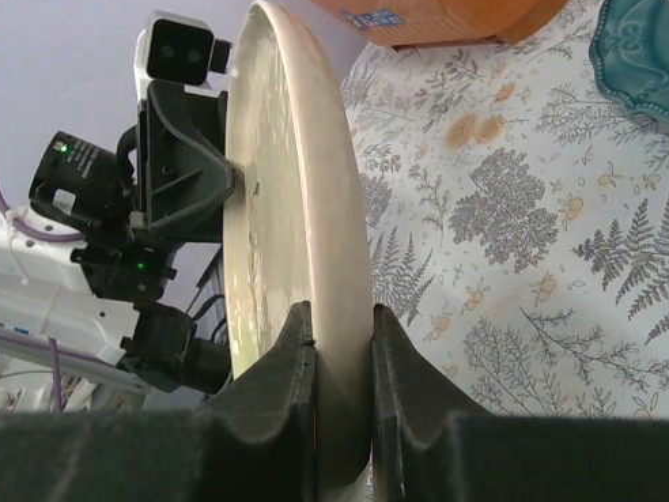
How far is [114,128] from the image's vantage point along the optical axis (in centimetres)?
81.3

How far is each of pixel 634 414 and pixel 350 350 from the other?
0.750 ft

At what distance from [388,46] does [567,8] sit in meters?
0.33

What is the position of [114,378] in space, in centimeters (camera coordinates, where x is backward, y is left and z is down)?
(-89.9, 36.5, 21.2)

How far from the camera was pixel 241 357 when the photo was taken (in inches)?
11.45

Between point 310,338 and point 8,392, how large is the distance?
65.81 inches

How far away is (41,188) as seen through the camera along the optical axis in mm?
385

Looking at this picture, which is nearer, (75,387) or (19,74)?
(19,74)

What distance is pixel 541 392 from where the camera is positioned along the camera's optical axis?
1.042 feet

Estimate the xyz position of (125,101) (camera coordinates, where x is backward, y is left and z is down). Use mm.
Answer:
(-802, 310, -222)

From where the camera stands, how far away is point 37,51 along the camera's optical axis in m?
0.75

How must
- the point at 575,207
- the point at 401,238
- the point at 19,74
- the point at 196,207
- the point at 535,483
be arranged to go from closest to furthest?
the point at 535,483
the point at 196,207
the point at 575,207
the point at 401,238
the point at 19,74

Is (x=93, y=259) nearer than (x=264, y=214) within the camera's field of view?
No

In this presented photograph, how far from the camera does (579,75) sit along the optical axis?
40.7cm

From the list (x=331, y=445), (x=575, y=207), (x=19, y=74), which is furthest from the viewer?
(x=19, y=74)

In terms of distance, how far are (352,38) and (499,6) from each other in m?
0.41

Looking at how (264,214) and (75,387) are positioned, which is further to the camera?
(75,387)

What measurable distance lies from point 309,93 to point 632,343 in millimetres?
247

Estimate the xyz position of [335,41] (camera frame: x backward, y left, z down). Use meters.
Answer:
(-0.833, -0.001, -0.328)

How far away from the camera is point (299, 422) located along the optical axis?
2.89 inches

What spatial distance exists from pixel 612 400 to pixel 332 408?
234 millimetres

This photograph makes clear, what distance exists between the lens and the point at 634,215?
31.7cm

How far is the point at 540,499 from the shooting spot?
0.03m
